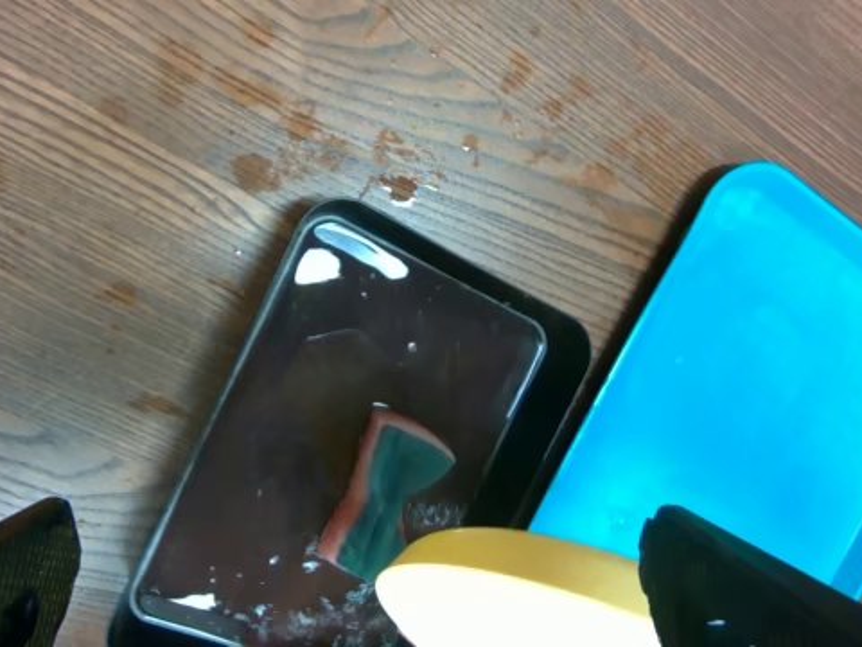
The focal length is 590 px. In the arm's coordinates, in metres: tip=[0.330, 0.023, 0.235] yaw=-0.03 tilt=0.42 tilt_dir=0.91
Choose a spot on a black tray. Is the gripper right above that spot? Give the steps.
Black tray: pixel (270, 414)
Where the gripper would land: (248, 335)
Error right in the picture ≈ 0.011 m
Error up in the picture ≈ -0.046 m
Picture right, in the arm's axes = (cos(yaw), sin(yaw)) = (cos(-0.03), sin(-0.03)) = (1.000, -0.030)
Picture up, in the arm's axes = (-sin(yaw), cos(yaw)) = (0.030, 1.000)
Move = error right * picture right + error up * picture up = 0.011 * (1.000, -0.030) + (-0.046) * (0.030, 1.000) = (0.010, -0.046) m
New position = tip + move = (0.330, 0.023) + (0.010, -0.046) = (0.340, -0.023) m
Length of the move = sqrt(0.010^2 + (-0.046)^2) = 0.047 m
Lined up (within 0.02 m)? 0.047 >= 0.02, so no
